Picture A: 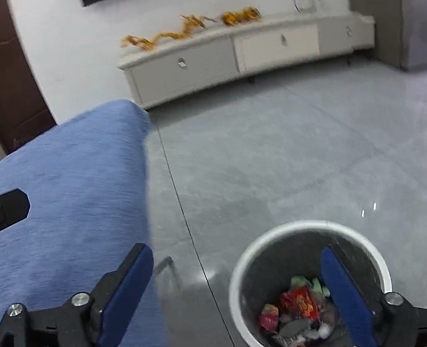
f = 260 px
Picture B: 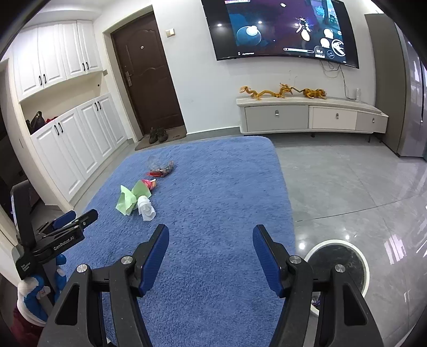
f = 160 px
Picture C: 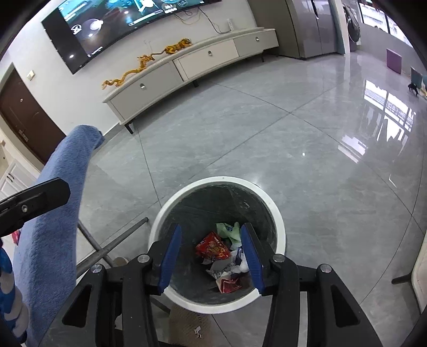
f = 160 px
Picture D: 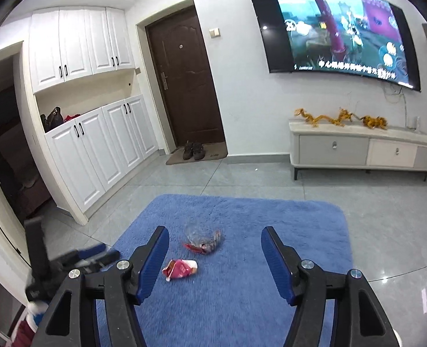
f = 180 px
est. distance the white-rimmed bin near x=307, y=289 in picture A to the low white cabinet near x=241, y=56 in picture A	51.6 inches.
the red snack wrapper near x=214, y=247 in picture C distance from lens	15.0 inches.
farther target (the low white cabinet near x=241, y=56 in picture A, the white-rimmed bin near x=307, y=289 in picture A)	The low white cabinet.
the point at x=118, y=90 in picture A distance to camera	61.1 inches.
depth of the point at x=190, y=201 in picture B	14.2 inches.
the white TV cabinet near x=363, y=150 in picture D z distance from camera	38.6 inches.
